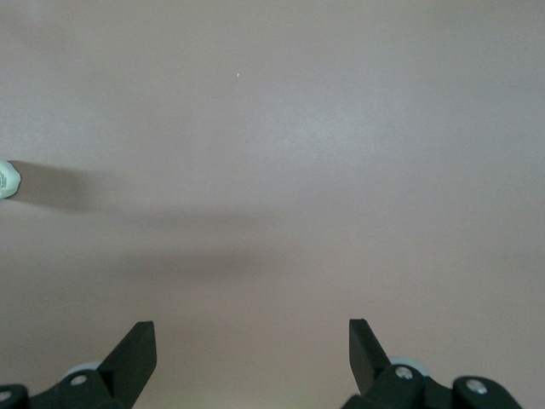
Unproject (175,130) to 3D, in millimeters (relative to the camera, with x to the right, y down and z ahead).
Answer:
(-181, -137, 602)

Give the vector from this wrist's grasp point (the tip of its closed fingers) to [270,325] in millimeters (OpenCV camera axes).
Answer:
(3, 174, 483)

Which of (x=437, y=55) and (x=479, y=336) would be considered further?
(x=479, y=336)

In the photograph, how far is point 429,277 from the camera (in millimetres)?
640

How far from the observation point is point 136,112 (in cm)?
59.8

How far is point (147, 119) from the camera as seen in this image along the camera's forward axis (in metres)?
0.600

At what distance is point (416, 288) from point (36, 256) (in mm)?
738

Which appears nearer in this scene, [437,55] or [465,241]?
[437,55]

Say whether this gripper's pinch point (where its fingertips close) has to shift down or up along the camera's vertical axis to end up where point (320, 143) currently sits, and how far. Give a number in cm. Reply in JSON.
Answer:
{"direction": "up", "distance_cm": 17.5}

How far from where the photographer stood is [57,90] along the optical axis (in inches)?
23.30

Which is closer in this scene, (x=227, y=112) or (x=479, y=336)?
(x=227, y=112)

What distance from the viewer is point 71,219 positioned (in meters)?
0.618

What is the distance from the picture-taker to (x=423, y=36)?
1.929ft

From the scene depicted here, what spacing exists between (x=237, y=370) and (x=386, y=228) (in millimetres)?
407

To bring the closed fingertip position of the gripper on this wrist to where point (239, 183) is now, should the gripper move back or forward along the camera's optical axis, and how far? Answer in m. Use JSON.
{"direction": "forward", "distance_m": 0.450}

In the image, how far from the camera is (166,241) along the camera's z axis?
0.625 metres

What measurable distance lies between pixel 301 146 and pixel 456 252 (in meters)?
0.364

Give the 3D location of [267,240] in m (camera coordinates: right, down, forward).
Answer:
(-0.013, 0.066, 0.627)

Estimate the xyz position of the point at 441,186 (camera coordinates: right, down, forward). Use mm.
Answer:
(316, -37, 619)

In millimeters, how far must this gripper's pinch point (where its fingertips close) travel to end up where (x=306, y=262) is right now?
477

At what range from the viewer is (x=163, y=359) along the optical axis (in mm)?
652

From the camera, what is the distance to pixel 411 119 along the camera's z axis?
0.605 meters

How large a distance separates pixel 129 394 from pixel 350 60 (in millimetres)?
605

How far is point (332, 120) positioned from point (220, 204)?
260mm

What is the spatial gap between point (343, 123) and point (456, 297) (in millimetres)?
407
